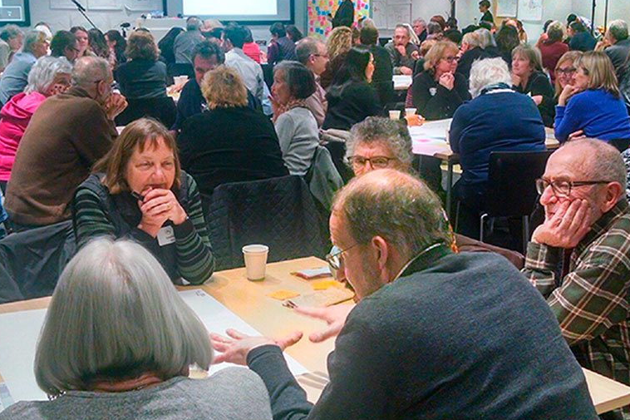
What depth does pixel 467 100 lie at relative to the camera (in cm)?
766

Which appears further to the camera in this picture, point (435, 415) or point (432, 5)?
point (432, 5)

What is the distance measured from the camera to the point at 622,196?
234 centimetres

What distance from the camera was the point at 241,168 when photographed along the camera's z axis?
13.6ft

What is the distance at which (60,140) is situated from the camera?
401 centimetres

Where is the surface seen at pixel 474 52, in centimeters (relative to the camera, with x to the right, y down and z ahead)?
(143, -141, 768)

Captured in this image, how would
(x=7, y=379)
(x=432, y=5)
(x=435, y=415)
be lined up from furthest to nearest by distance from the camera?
(x=432, y=5), (x=7, y=379), (x=435, y=415)

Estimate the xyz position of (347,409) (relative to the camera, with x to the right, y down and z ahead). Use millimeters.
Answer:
(59, 360, 1539)

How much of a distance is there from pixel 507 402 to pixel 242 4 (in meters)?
14.9

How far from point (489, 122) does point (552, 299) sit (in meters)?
2.90

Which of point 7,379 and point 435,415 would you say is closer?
point 435,415

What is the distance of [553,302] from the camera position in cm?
218

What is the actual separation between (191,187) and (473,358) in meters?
1.72

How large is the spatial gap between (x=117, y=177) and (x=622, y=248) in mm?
1605

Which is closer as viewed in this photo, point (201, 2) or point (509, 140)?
point (509, 140)

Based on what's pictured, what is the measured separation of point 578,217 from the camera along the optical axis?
2346 millimetres

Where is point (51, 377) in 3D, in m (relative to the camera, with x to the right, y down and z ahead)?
(-0.44, 0.28, 1.38)

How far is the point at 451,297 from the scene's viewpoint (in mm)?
1545

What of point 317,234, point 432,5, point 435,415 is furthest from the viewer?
point 432,5

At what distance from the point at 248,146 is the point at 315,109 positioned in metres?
2.19

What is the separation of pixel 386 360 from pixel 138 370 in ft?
1.42

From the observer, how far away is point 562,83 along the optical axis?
5971 mm

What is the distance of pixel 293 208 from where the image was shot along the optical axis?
358cm
